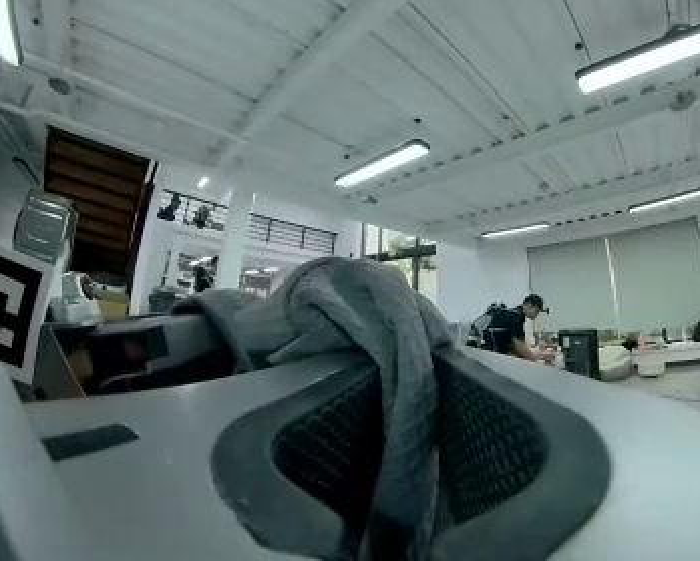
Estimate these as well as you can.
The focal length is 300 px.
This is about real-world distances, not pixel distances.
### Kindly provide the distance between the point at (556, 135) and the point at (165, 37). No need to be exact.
3.2 metres

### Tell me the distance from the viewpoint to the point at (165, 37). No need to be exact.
1.6 metres

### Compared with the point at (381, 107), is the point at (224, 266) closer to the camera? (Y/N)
N

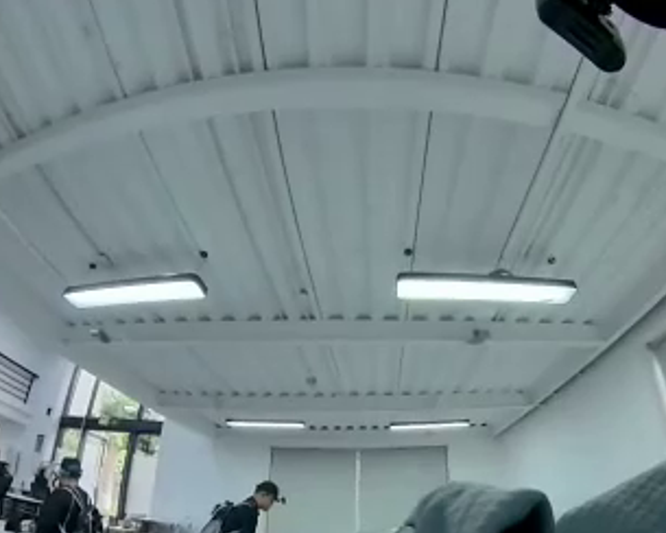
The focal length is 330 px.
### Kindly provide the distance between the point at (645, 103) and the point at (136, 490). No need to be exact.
7.8 metres

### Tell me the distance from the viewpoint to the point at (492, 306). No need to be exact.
2.6 metres

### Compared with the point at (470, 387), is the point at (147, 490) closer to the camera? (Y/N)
N

